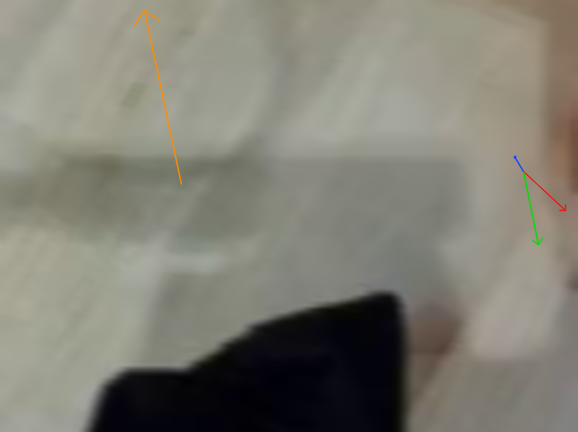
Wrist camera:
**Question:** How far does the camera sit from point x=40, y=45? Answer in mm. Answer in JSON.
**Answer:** {"result_mm": 397}

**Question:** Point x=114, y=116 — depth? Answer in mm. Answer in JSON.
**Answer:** {"result_mm": 396}

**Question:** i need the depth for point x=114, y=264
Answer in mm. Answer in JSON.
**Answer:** {"result_mm": 392}

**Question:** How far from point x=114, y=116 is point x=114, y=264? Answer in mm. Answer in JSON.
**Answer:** {"result_mm": 53}

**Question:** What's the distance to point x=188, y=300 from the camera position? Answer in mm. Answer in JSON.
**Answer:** {"result_mm": 392}

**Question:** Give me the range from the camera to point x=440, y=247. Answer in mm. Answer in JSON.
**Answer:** {"result_mm": 395}

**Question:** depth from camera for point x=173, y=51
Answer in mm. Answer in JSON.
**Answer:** {"result_mm": 398}

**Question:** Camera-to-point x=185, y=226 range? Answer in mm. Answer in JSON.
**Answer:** {"result_mm": 394}

